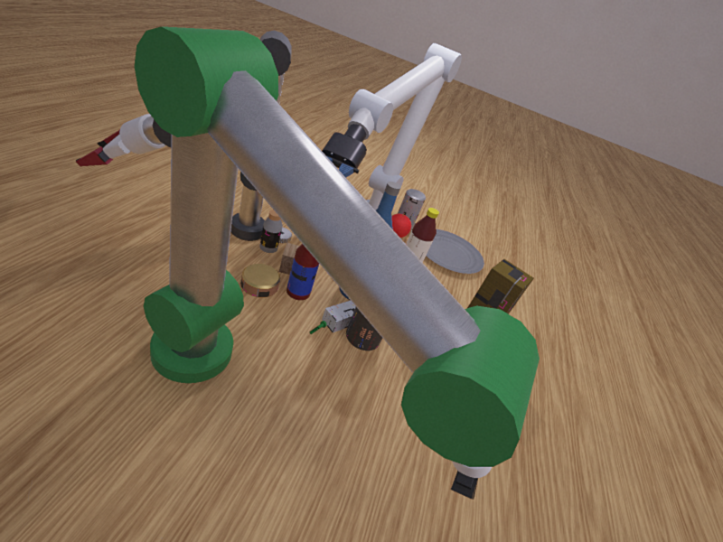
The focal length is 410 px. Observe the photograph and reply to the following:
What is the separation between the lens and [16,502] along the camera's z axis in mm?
514

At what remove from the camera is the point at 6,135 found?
1.106 m

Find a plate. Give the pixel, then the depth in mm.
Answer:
(455, 253), 1314 mm

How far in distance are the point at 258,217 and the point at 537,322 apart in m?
0.813

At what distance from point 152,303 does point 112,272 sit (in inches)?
11.35

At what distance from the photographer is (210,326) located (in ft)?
2.142

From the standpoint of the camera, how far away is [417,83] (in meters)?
1.063

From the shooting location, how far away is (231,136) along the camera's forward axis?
426 mm

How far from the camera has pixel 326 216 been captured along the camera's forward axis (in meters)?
0.399

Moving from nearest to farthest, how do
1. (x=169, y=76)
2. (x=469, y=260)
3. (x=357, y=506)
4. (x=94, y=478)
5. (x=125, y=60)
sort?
(x=169, y=76) → (x=94, y=478) → (x=357, y=506) → (x=469, y=260) → (x=125, y=60)

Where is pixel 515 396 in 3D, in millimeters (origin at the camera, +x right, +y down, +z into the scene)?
(129, 105, 345)

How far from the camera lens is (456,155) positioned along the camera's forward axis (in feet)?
6.907

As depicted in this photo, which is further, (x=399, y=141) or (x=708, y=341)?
(x=708, y=341)

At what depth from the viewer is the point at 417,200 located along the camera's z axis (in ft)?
4.168

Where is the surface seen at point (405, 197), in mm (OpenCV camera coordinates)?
(138, -231, 1291)

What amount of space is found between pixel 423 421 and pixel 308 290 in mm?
590

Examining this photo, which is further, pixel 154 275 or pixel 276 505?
pixel 154 275

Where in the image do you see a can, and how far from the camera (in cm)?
(412, 204), 128.1 cm

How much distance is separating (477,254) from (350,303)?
581 mm

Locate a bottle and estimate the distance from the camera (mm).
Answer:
[423, 234], 1080 mm
